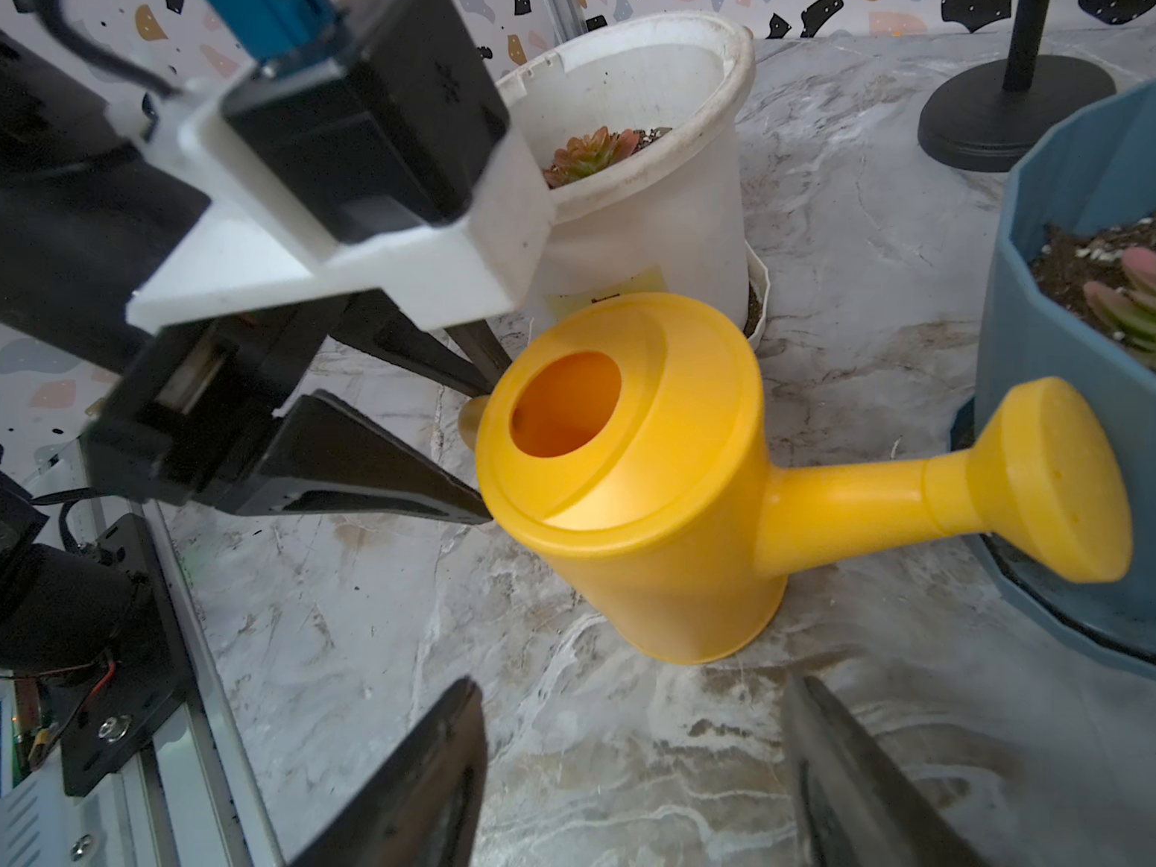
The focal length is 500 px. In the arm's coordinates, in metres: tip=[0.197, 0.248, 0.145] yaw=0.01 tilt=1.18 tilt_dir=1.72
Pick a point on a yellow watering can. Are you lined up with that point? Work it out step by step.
Yellow watering can: at (630, 480)
Where the gripper would land if it went straight down: (747, 787)
Offset right in the picture ≈ -0.005 m
Offset up in the picture ≈ 0.052 m
Picture right, in the arm's axes = (cos(yaw), sin(yaw)) = (cos(0.01), sin(0.01)) = (1.000, 0.010)
Picture up, in the arm's axes = (-sin(yaw), cos(yaw)) = (-0.010, 1.000)
Move = offset right * picture right + offset up * picture up = -0.005 * (1.000, 0.010) + 0.052 * (-0.010, 1.000) = (-0.006, 0.052) m
New position = tip + move = (0.197, 0.248) + (-0.006, 0.052) = (0.191, 0.300) m
Distance to move = sqrt((-0.006)^2 + 0.052^2) = 0.052 m
Lined up (within 0.02 m)? 0.052 >= 0.02, so no
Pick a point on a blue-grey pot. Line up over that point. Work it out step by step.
Blue-grey pot: at (1142, 153)
Where the gripper would land if it went straight down: (747, 787)
Offset right in the picture ≈ 0.168 m
Offset up in the picture ≈ 0.150 m
Picture right, in the arm's axes = (cos(yaw), sin(yaw)) = (cos(0.01), sin(0.01)) = (1.000, 0.010)
Picture up, in the arm's axes = (-sin(yaw), cos(yaw)) = (-0.010, 1.000)
Move = offset right * picture right + offset up * picture up = 0.168 * (1.000, 0.010) + 0.150 * (-0.010, 1.000) = (0.167, 0.152) m
New position = tip + move = (0.197, 0.248) + (0.167, 0.152) = (0.364, 0.400) m
Distance to move = sqrt(0.167^2 + 0.152^2) = 0.226 m
Lined up to begin with (within 0.02 m)? 0.226 >= 0.02, so no
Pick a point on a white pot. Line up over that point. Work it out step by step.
White pot: at (645, 231)
Where the gripper would land if it went straight down: (747, 787)
Offset right in the picture ≈ -0.003 m
Offset up in the picture ≈ 0.175 m
Picture right, in the arm's axes = (cos(yaw), sin(yaw)) = (cos(0.01), sin(0.01)) = (1.000, 0.010)
Picture up, in the arm's axes = (-sin(yaw), cos(yaw)) = (-0.010, 1.000)
Move = offset right * picture right + offset up * picture up = -0.003 * (1.000, 0.010) + 0.175 * (-0.010, 1.000) = (-0.005, 0.175) m
New position = tip + move = (0.197, 0.248) + (-0.005, 0.175) = (0.192, 0.423) m
Distance to move = sqrt((-0.005)^2 + 0.175^2) = 0.175 m
Lined up to begin with (within 0.02 m)? 0.175 >= 0.02, so no
